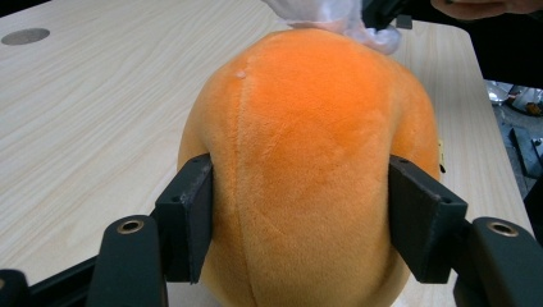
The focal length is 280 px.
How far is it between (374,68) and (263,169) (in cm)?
5.0

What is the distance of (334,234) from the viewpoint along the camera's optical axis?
0.246 ft

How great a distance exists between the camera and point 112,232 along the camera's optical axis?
0.199ft

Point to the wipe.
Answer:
[327,15]

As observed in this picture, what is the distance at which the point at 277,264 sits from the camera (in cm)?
7.4

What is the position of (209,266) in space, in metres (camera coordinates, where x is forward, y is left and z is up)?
(0.086, 0.019, -0.035)

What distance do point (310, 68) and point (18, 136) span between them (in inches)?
9.64

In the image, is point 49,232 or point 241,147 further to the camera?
point 49,232

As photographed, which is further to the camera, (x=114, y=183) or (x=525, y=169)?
(x=525, y=169)

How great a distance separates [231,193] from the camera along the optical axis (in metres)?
0.079

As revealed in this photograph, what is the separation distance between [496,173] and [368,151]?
0.595 feet

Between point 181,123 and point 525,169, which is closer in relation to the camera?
point 181,123

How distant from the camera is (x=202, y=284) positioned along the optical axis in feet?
0.445

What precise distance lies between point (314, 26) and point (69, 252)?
0.176 meters

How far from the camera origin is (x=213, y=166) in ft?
0.275

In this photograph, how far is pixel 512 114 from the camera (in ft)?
4.499

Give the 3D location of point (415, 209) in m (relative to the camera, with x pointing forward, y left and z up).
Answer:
(0.074, -0.038, -0.015)

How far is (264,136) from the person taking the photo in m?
0.079
